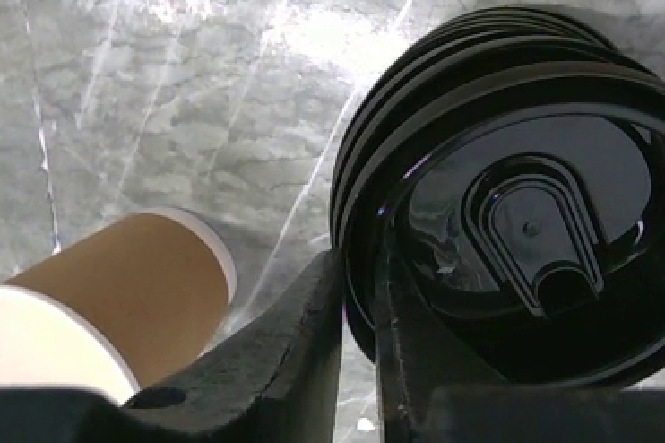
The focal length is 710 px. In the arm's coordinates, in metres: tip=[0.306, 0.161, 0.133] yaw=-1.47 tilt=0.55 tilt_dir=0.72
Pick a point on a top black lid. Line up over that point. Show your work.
Top black lid: pixel (567, 226)
Spot straight below the gripper: (357, 270)
Offset right in the picture ≈ 0.040 m
Offset up in the picture ≈ 0.003 m
Picture right, in the arm's axes = (cos(yaw), sin(yaw)) = (cos(-1.47), sin(-1.47)) = (0.101, -0.995)
Picture up, in the arm's axes = (-sin(yaw), cos(yaw)) = (0.995, 0.101)
Move = offset right × picture right + offset up × picture up = 0.040 × (0.101, -0.995) + 0.003 × (0.995, 0.101) = (0.007, -0.039) m
Target = tip + move = (0.306, 0.161) + (0.007, -0.039) = (0.313, 0.122) m
Length of the move = √(0.007² + (-0.039)²) = 0.040 m
Lined up before moving (within 0.02 m)? 0.040 ≥ 0.02, so no
